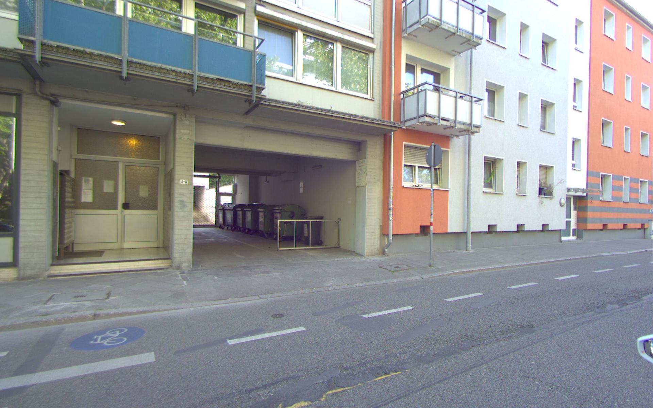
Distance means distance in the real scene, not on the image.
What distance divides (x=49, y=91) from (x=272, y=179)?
11031 millimetres

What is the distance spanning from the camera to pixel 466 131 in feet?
36.3

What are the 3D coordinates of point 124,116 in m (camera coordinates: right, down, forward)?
(-4.68, -1.99, 7.68)

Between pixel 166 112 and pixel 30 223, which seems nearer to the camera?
pixel 30 223

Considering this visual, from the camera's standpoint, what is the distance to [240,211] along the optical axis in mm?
17151

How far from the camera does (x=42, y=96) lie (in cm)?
620

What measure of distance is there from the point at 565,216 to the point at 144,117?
1862 centimetres

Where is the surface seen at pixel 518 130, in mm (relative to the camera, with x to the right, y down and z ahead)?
(7847, -3017, 13846)

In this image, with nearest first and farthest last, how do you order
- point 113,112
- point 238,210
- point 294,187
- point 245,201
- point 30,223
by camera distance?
1. point 30,223
2. point 113,112
3. point 294,187
4. point 238,210
5. point 245,201

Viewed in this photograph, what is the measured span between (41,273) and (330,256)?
6.26m

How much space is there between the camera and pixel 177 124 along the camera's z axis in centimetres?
745

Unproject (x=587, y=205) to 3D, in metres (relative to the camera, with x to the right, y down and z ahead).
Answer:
(13.07, -0.04, 16.95)

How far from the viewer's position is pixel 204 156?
1264cm

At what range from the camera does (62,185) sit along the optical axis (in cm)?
708

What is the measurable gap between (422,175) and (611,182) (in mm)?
13866

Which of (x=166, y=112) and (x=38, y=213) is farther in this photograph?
(x=166, y=112)

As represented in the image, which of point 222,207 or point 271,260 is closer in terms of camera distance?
point 271,260

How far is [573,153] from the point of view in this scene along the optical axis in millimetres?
16625

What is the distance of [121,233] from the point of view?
29.6 feet

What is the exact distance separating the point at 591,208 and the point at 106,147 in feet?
69.2

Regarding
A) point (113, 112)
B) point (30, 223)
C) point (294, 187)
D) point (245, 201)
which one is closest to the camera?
point (30, 223)

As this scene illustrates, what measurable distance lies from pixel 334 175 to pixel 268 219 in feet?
13.7

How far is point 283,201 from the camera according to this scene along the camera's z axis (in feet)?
51.9
